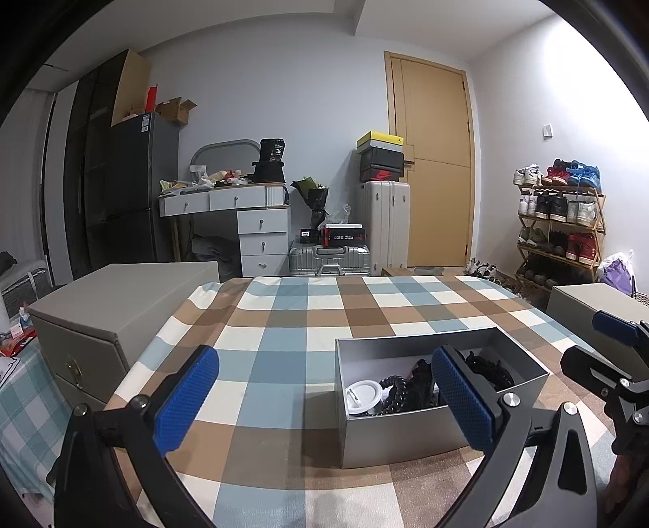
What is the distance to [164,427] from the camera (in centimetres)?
5.5

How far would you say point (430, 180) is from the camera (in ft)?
6.640

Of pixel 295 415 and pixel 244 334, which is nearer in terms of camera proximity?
pixel 295 415

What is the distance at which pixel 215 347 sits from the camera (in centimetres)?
30.8

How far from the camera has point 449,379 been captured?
0.086m

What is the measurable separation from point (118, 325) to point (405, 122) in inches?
93.51

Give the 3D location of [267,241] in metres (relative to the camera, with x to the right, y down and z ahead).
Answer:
(-0.385, -0.239, 1.628)

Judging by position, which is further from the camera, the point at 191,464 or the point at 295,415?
the point at 295,415

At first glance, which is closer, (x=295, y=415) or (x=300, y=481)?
(x=300, y=481)

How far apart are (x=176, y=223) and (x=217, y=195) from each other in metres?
0.483

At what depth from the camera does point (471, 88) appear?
1693 mm

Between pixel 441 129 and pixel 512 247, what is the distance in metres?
1.257

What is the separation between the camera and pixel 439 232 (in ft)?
7.153

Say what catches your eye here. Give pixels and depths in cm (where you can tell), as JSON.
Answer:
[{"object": "wooden door", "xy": [438, 171], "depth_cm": 199.5}, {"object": "white round disc", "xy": [362, 396], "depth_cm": 20.7}, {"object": "shoe rack", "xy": [559, 227]}, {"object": "grey storage box", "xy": [113, 300], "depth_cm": 32.2}, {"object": "silver open box", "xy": [405, 430], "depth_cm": 13.6}, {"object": "white dresser", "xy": [252, 219], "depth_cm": 156.4}]

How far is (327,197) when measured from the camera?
2.002 metres

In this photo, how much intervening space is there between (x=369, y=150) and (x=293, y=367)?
5.562 ft

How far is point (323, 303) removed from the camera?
0.458 metres

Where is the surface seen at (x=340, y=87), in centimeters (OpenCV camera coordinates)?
(13.3, -164.4, 170.3)
